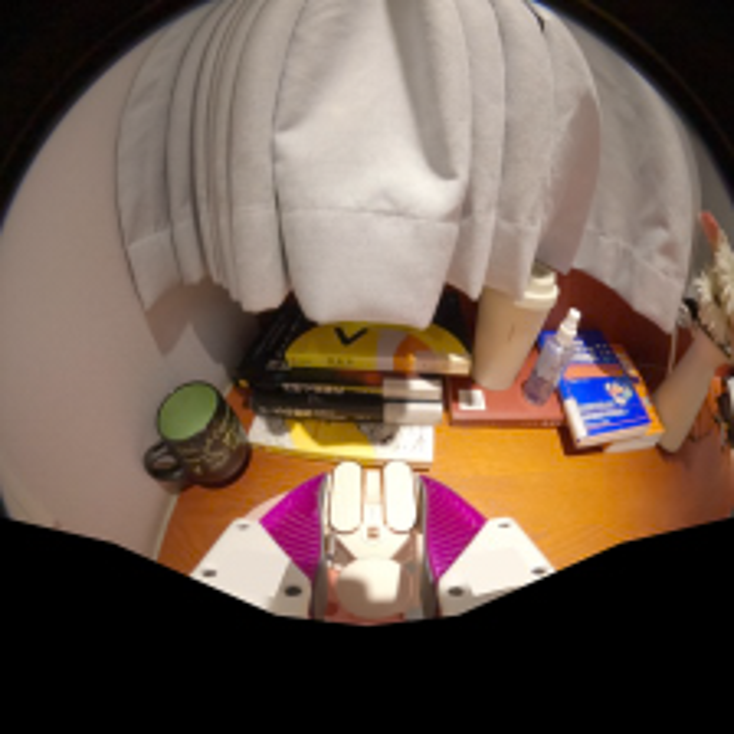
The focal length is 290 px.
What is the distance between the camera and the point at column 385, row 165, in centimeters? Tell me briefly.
Depth: 12.8 cm.
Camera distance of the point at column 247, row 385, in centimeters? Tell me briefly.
Depth: 32.7 cm.
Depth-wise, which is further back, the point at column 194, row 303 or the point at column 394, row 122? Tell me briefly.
The point at column 194, row 303 is the more distant one.
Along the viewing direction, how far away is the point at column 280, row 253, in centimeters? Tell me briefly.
Roughly 16.4 cm.
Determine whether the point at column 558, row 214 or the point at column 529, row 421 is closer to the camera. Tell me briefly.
The point at column 558, row 214 is nearer.
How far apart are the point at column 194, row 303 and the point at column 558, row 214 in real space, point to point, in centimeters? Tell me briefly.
Roughly 42.9 cm in a straight line.
